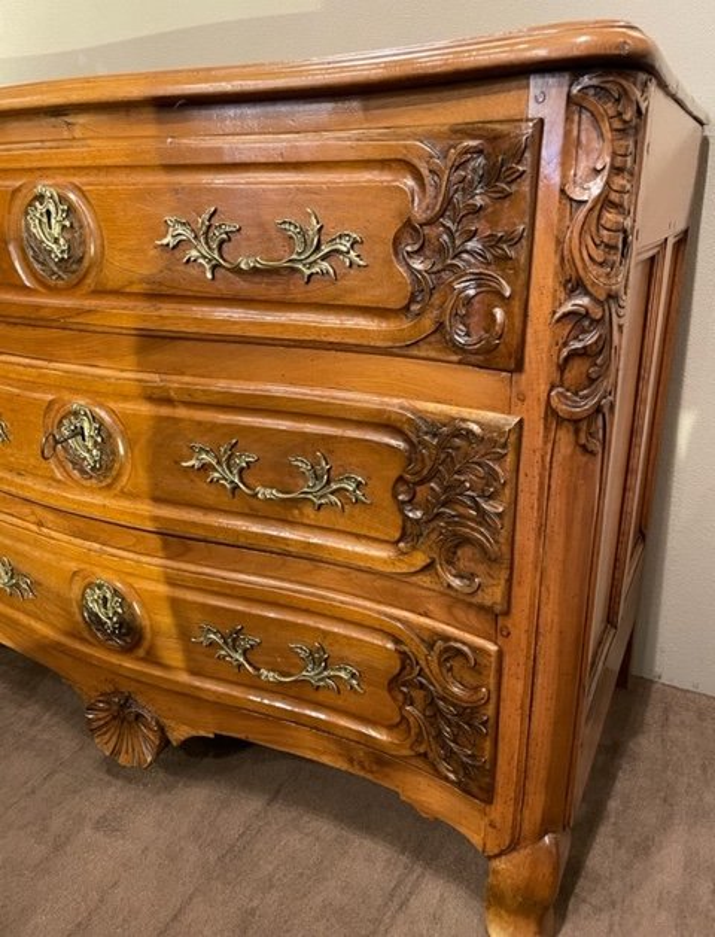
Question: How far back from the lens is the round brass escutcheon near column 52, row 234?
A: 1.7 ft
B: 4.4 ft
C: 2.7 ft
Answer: B: 4.4 ft

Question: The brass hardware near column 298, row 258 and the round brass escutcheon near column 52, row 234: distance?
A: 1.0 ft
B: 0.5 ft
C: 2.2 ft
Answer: A: 1.0 ft

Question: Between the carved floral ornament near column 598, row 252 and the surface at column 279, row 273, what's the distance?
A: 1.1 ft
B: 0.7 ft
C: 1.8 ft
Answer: A: 1.1 ft

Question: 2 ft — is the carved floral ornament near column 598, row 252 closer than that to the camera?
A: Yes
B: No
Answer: B: No

